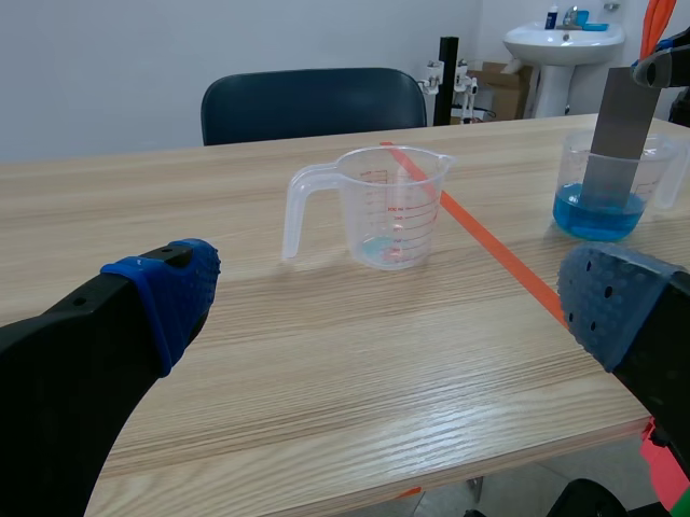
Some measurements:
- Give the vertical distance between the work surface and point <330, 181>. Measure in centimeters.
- Its height is 8 cm.
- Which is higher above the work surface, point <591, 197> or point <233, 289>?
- It's point <591, 197>.
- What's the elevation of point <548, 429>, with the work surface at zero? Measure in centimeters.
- Its height is 0 cm.
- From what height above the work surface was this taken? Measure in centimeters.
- The camera is at 21 cm.
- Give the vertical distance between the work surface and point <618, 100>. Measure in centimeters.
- Its height is 13 cm.
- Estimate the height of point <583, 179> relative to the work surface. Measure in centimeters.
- Its height is 6 cm.
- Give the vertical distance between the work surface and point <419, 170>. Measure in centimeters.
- It's 7 cm up.
